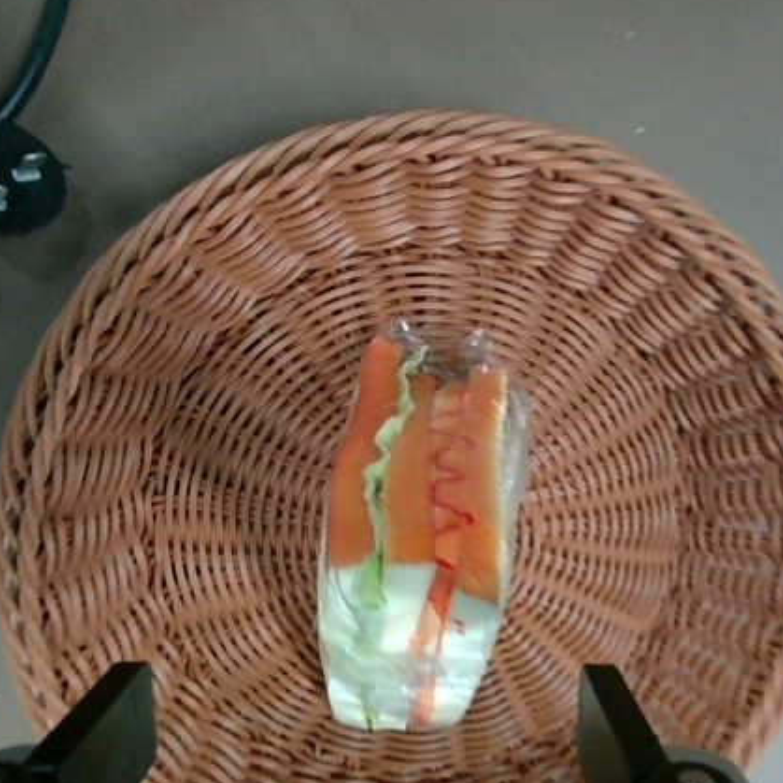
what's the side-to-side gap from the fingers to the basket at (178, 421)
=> 0.079 m left.
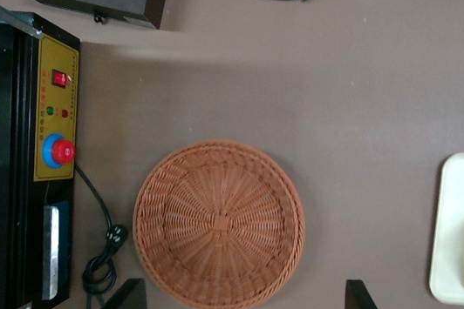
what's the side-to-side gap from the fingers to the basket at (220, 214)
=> 0.080 m left.
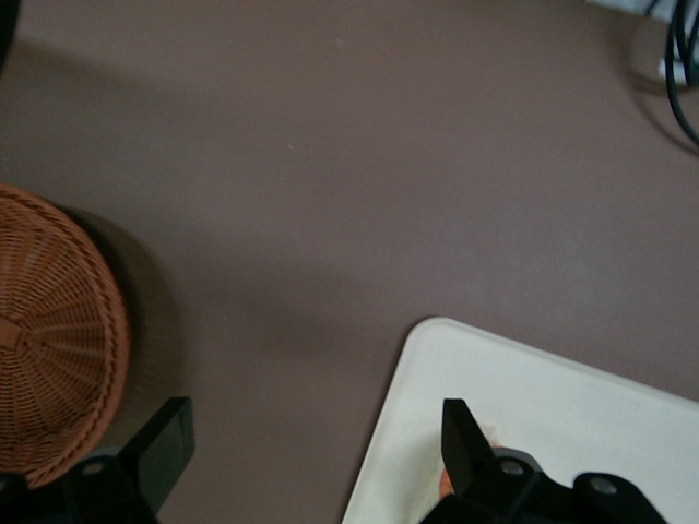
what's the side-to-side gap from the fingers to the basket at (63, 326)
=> 0.274 m left.
